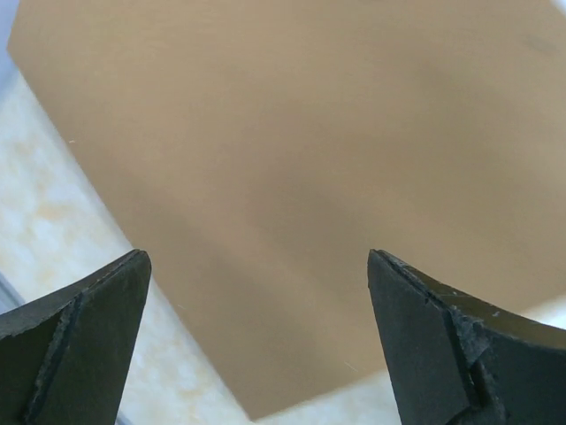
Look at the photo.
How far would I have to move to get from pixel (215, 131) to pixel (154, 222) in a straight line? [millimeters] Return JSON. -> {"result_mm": 90}
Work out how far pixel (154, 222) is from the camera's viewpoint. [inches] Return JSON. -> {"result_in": 11.5}
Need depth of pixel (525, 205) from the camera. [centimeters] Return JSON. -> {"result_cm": 19.6}
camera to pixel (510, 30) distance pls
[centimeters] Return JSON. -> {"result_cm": 19.0}
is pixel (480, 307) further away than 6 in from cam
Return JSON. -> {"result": false}
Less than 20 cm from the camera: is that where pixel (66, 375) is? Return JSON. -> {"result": true}
